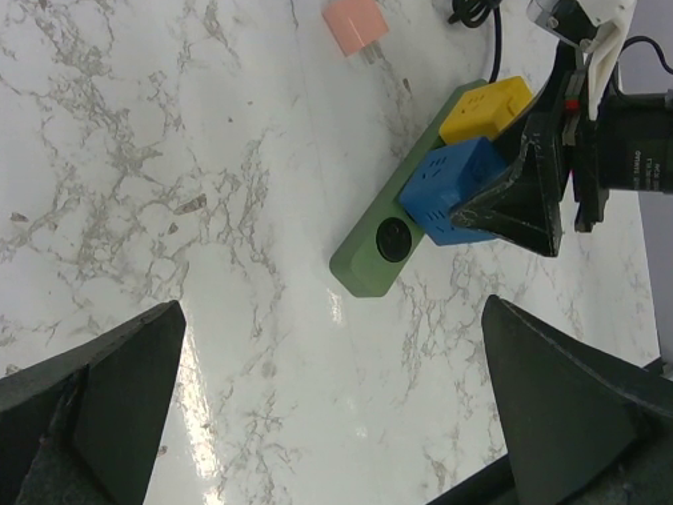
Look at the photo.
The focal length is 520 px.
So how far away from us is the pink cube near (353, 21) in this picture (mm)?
422 millimeters
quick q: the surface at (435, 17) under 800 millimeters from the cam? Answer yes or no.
yes
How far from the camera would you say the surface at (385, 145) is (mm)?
469 millimeters
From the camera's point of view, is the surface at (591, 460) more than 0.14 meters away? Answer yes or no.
no
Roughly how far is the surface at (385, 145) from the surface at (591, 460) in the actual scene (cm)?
40.4 centimeters
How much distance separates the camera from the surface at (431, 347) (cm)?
48.9 centimeters
